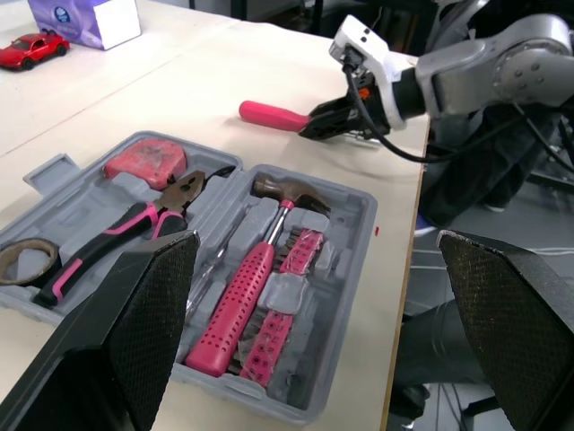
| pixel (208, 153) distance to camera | 35 centimeters |
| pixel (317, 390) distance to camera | 20 centimeters |
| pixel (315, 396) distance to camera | 20 centimeters |
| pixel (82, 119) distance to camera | 40 centimeters |
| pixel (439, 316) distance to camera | 45 centimeters |
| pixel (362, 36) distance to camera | 33 centimeters |
